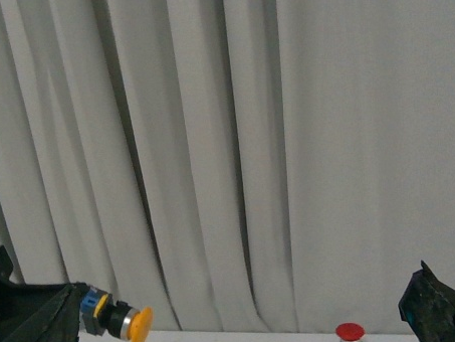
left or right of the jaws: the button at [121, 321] Left
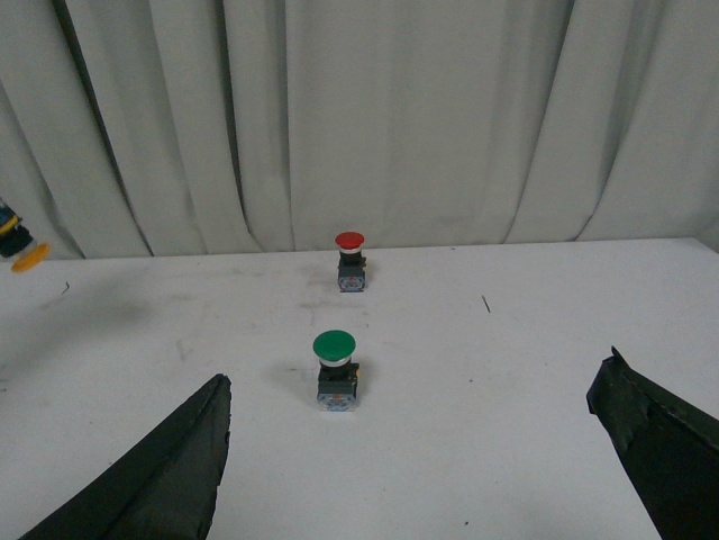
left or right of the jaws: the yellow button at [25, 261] Left
